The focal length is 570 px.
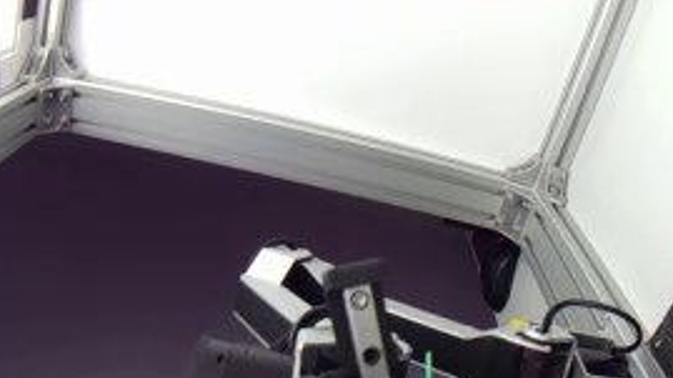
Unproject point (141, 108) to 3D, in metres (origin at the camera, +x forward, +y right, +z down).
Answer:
(0.759, -0.274, -0.115)

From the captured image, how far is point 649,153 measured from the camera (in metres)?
0.56

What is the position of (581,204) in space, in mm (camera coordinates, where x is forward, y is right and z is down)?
(696, 319, 16)

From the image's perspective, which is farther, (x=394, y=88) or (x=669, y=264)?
(x=394, y=88)

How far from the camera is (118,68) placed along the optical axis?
0.78 metres

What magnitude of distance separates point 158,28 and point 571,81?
0.58 m

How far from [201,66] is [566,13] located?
509 millimetres

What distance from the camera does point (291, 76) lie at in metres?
0.78

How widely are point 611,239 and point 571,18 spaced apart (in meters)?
0.32

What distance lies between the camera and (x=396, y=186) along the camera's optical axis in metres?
0.79

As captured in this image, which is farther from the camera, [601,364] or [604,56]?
[604,56]

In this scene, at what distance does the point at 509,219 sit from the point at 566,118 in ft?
0.54

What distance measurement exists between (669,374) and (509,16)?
50.8 centimetres

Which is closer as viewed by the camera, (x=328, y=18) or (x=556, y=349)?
(x=556, y=349)

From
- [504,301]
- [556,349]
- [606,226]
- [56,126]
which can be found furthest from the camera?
[504,301]

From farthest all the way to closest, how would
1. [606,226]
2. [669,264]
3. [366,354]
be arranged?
[606,226] → [669,264] → [366,354]

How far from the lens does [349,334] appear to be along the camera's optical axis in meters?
0.19

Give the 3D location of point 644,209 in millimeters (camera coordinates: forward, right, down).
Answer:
(547, 328, 16)

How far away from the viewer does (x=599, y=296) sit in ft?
1.76

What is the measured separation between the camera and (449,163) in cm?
78.2

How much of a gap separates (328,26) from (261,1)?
9.8cm

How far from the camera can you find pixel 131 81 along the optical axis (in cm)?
78.5

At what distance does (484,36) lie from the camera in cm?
74.0
